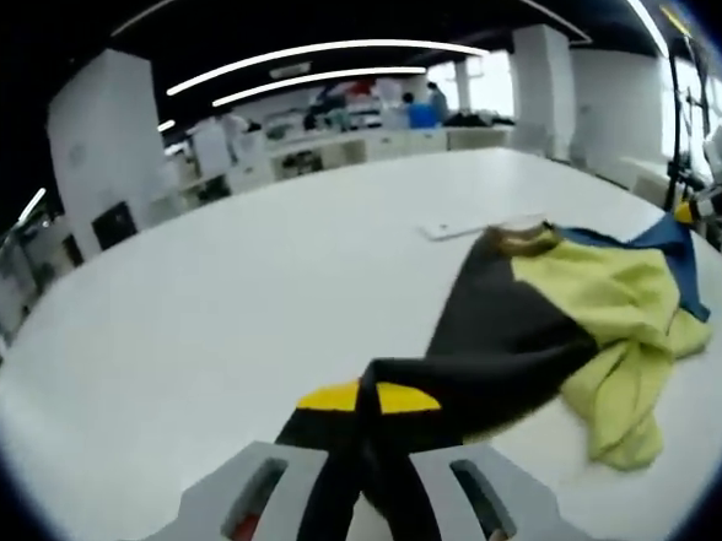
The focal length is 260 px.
Seen from the camera, the garment seen at (539, 334) lies at a depth of 15.5 cm.
The distance between the lens and the white table seen at (208, 340) is 23.0 cm.
The camera sees the spot at (344, 252) at a depth of 33.9 cm.
The camera sees the spot at (186, 176) at a depth of 174.7 cm.
The spot at (495, 87) lies at roughly 372.4 cm from the camera.
Relative to the camera, the spot at (411, 315) sits at a depth of 22.4 cm.
When the spot at (463, 125) and the spot at (260, 65) are compared by camera distance, the farther is the spot at (260, 65).
Measured in 3D, the distance from the garment seen at (539, 334) to the white table seen at (208, 340) is 30.0 cm.
